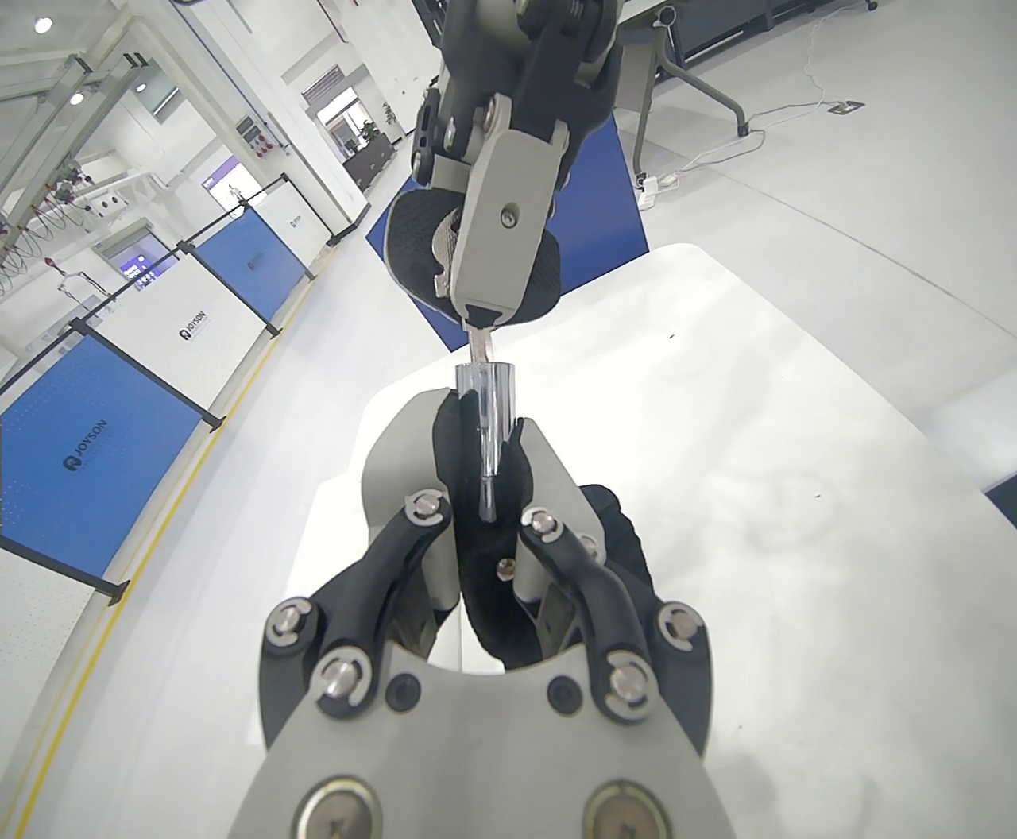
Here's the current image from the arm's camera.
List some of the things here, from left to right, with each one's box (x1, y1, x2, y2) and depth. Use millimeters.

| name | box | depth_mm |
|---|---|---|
| white partition panel | [97, 256, 265, 408] | 3308 |
| blue partition panel | [196, 210, 305, 320] | 4128 |
| white partition panel | [255, 183, 330, 266] | 4870 |
| blue partition panel | [367, 118, 648, 350] | 581 |
| white power strip | [636, 176, 659, 211] | 2004 |

